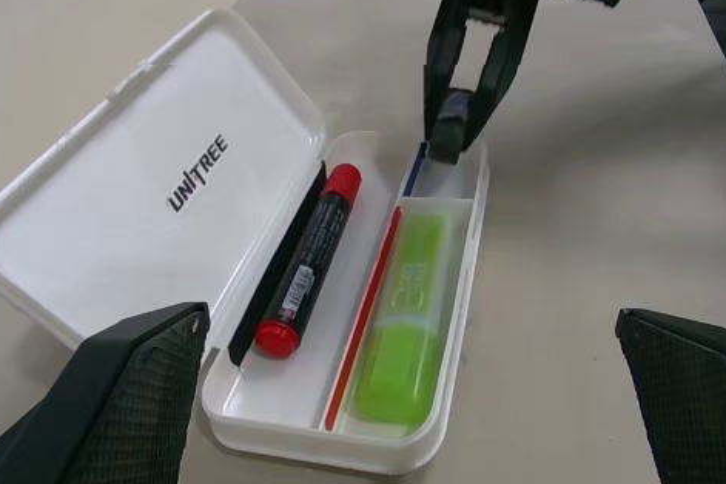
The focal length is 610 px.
I'd like to know the width of the white lid. Answer: ~8.7 centimetres
Given the red marker at (279,332) and the white lid, return the one farther from the camera. Answer: the red marker
